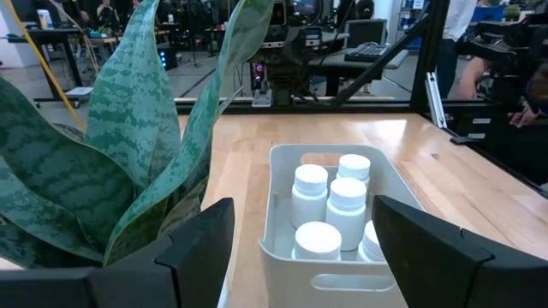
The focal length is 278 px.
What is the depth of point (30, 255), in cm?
11.6
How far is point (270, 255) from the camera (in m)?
0.19
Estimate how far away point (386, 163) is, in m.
0.31
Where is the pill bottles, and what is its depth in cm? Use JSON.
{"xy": [348, 201], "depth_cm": 26.9}
